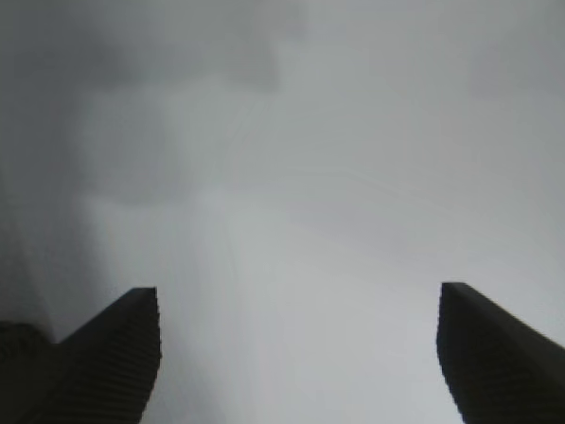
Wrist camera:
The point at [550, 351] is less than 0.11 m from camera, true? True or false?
True.
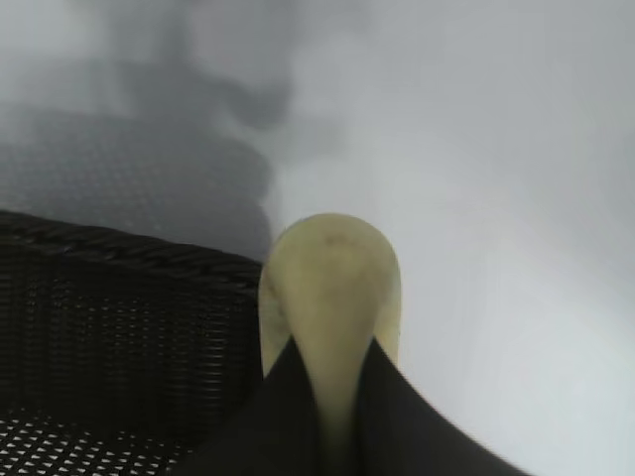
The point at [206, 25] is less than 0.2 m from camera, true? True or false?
False.
